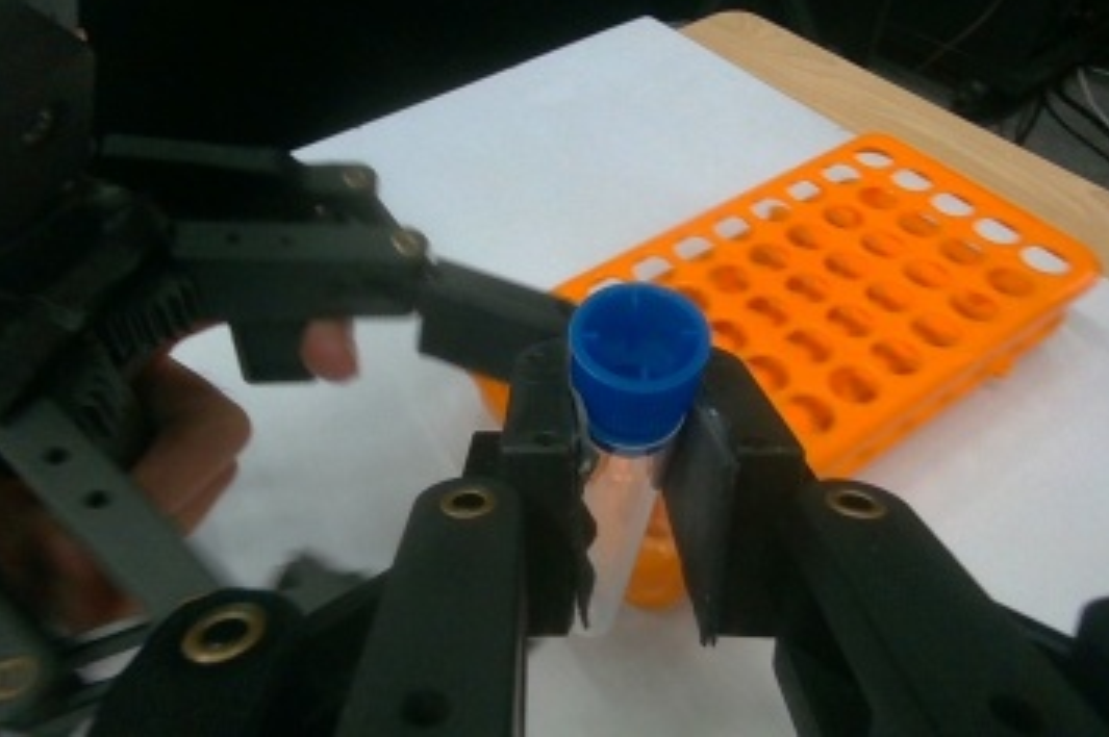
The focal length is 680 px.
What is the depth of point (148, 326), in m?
0.14
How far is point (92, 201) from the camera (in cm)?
13.1
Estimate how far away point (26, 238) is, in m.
0.12
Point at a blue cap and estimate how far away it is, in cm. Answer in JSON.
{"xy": [641, 410], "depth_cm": 8.1}
